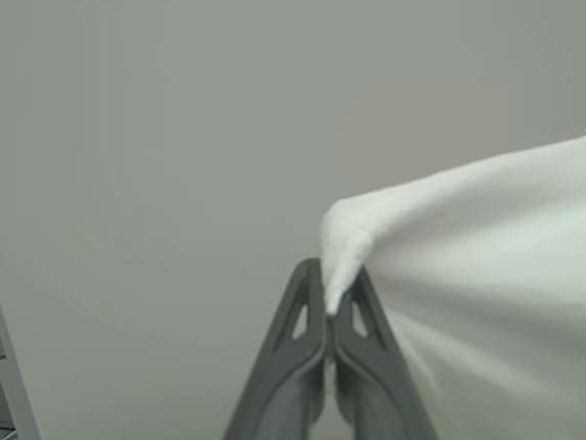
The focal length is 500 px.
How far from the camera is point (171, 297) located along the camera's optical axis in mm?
625

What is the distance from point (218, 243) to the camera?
604mm

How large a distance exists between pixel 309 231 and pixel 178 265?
16.4 centimetres

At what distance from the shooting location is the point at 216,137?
563 mm

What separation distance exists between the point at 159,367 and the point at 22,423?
0.208m

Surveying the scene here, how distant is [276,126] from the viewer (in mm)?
562

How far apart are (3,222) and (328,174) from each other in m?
0.377

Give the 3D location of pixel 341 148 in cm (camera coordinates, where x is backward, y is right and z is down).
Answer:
(-57.4, 5.5, -8.2)

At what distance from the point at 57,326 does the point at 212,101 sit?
13.61 inches

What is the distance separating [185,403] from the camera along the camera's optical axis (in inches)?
26.72

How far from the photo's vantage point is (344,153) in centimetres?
57.7

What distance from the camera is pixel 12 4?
500 millimetres

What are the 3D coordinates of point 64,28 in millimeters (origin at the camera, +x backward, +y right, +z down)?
(-514, -230, -192)

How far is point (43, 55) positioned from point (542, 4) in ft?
1.739

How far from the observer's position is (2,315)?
0.624 m

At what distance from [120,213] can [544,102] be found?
1.659ft

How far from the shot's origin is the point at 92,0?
0.502 meters

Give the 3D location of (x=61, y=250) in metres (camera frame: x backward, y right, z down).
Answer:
(-0.597, -0.273, 0.036)
